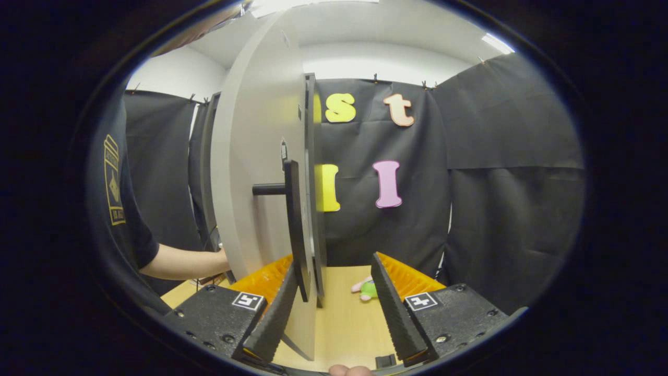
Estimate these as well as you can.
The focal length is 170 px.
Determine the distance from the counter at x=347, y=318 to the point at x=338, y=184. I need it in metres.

Somewhere around 0.759 m.

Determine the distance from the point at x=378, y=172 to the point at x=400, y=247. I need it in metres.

Somewhere around 0.536 m.

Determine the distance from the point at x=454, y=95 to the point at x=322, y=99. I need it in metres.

Somewhere around 0.851 m.

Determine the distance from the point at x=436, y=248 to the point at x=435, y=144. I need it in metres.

Somewhere around 0.762 m.

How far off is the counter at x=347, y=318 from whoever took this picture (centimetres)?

44.0 cm.

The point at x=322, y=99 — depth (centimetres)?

Estimated at 92.9 cm.

